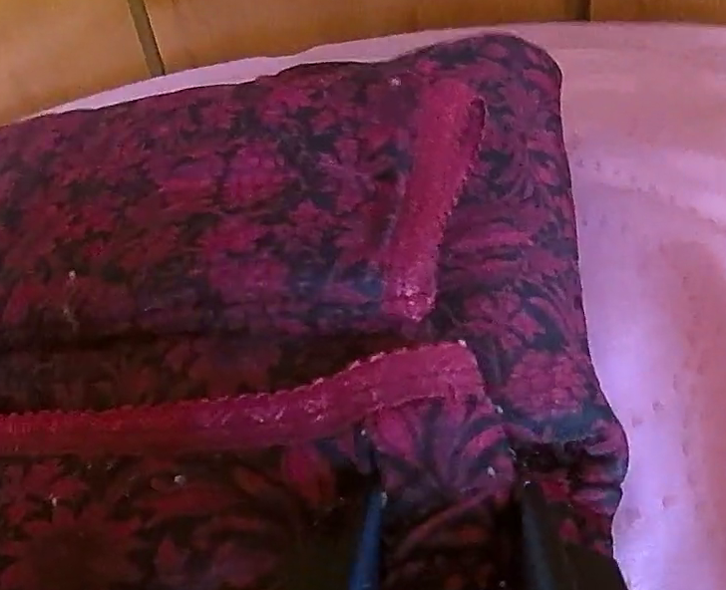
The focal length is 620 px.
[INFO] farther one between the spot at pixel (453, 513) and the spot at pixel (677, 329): the spot at pixel (677, 329)
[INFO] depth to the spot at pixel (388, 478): 111 millimeters
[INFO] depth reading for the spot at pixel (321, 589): 80 millimeters
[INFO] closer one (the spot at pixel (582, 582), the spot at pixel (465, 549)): the spot at pixel (582, 582)
